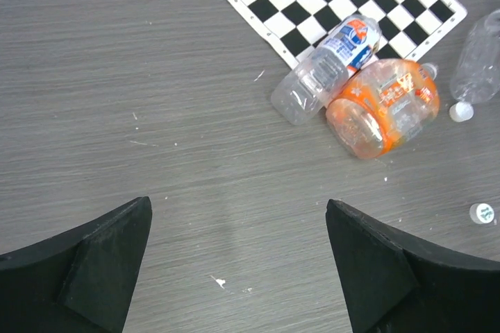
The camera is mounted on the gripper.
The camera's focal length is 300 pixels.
the orange bottle seen at x=385, y=107 observed depth - 15.5 inches
the small white bottle cap seen at x=481, y=209 observed depth - 17.3 inches
width across the orange bottle seen at x=385, y=107 - 4.4 inches
true distance the small white bottle cap seen at x=481, y=209 to the orange bottle seen at x=385, y=107 - 8.8 inches
